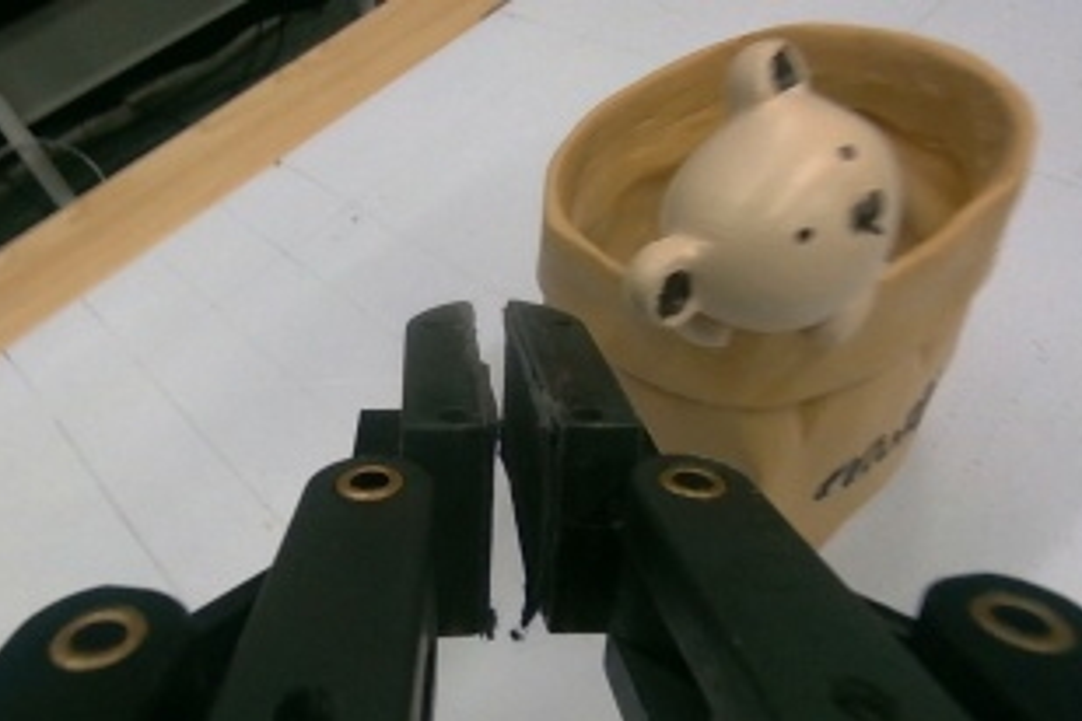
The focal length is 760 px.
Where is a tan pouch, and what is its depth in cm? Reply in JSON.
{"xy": [800, 411], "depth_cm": 11.4}
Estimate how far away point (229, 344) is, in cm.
23.8
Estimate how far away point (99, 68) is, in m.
1.406
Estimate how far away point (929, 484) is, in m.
0.163
